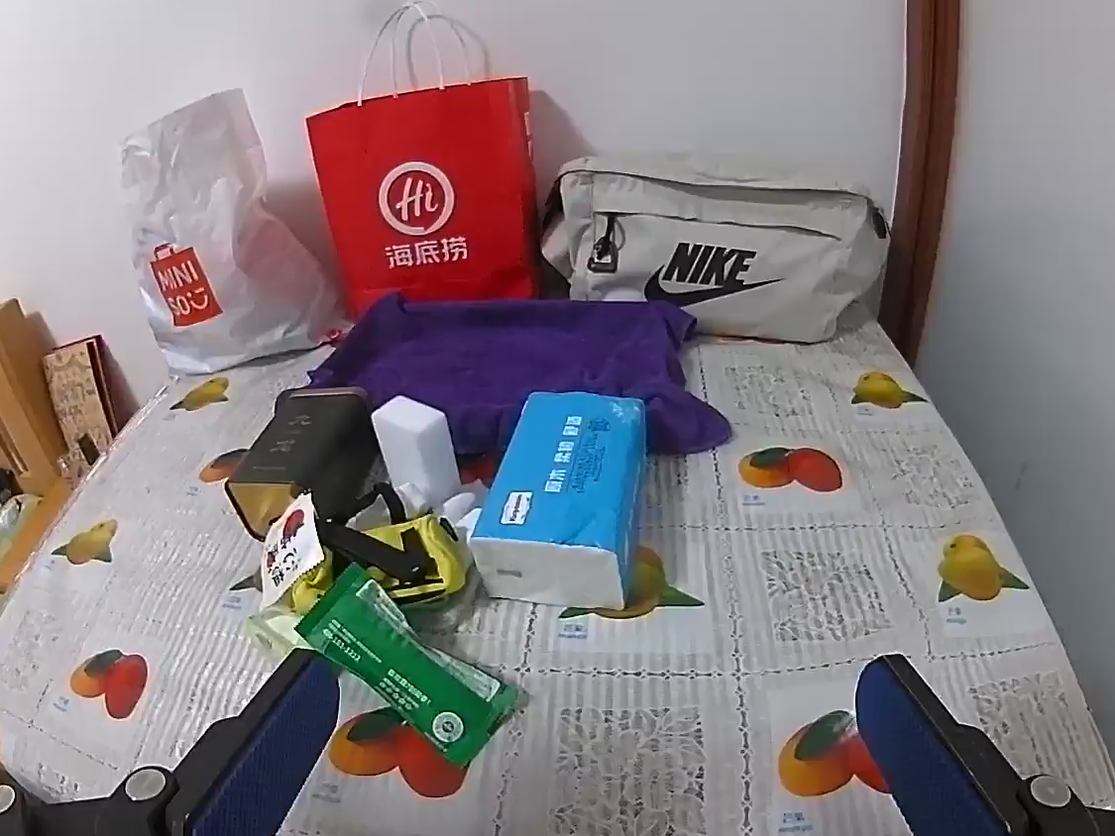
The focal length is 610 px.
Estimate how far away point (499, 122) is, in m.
0.544
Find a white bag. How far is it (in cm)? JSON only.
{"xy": [230, 291], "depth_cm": 55.7}
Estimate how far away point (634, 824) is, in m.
0.266
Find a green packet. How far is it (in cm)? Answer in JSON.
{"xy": [357, 627], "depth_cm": 31.5}
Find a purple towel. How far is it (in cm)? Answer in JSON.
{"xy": [467, 359], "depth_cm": 61.4}
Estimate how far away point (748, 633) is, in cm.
35.1
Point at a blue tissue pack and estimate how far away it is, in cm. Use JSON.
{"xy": [555, 533], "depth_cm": 34.7}
